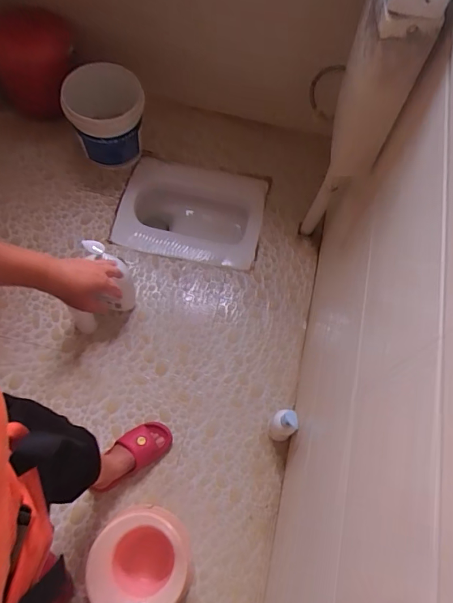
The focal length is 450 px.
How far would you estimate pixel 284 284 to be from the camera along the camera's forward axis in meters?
1.457

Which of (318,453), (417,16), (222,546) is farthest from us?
(318,453)

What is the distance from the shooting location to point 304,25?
133.5cm

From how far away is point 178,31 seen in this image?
59.37 inches

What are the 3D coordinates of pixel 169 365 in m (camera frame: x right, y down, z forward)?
(-0.172, 0.192, 1.342)

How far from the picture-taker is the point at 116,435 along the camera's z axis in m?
1.245

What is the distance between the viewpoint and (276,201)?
1602 millimetres

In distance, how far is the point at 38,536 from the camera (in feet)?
1.414

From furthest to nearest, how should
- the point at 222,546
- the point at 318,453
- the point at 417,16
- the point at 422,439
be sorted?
1. the point at 318,453
2. the point at 422,439
3. the point at 222,546
4. the point at 417,16

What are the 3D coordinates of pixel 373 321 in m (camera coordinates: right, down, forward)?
(0.433, 0.058, 1.321)

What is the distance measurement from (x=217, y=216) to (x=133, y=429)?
0.777m

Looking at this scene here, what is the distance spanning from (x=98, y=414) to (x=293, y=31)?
50.44 inches

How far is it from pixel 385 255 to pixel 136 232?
84.8cm

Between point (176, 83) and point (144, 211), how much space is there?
526 mm

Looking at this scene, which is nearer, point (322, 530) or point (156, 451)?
point (156, 451)

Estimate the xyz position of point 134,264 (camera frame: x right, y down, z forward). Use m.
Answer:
(-0.301, -0.121, 1.469)

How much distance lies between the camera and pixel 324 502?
1.366 m

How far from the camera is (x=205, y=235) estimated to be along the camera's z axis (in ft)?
5.099

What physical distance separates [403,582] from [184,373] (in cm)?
80.1

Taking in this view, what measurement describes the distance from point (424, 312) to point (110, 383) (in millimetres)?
914

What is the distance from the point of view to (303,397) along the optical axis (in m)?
1.481

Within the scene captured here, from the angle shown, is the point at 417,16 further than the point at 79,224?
No

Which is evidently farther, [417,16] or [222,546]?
[222,546]
